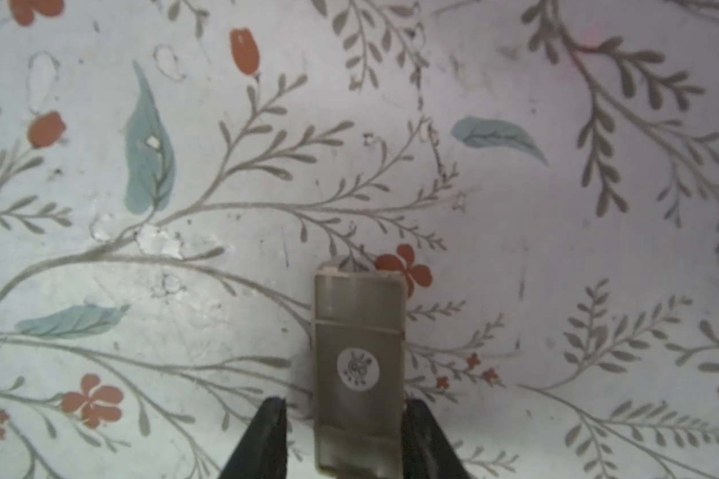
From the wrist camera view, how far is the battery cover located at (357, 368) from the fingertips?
approximately 0.5 in

